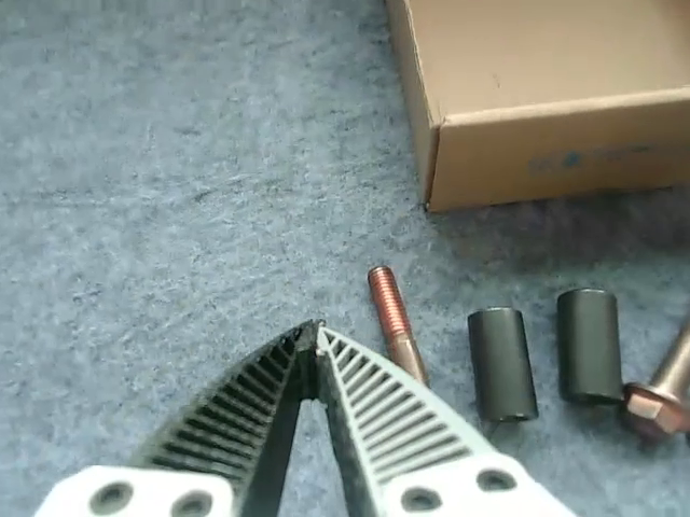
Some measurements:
range to point (271, 130): 0.216m
point (673, 220) observed depth: 0.180m
the loose bolt at (396, 324) camera range: 0.165m
camera range gap point (197, 169) over point (493, 310): 0.053m
point (160, 234) distance to camera: 0.199m
sensor-to-point (248, 114) distance: 0.221m
point (478, 70) z distance from camera: 0.216m
